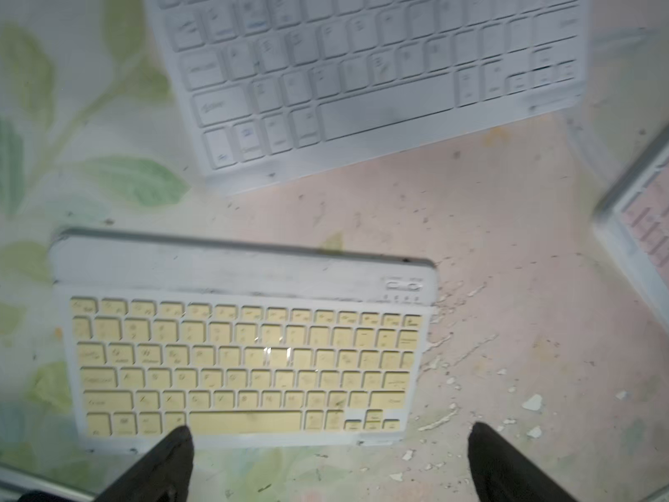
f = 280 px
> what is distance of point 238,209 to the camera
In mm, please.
roughly 173 mm
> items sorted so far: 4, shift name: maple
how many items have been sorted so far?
4 items have been sorted so far.
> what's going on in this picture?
three white keyboards, one with yellow keys and one at the edge with pink keys, are lying on a worn, leaf-patterned surface in front of a dark gripper.
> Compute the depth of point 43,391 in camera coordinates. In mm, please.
roughly 179 mm
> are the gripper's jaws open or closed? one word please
open
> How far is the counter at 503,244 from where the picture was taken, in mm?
roughly 210 mm
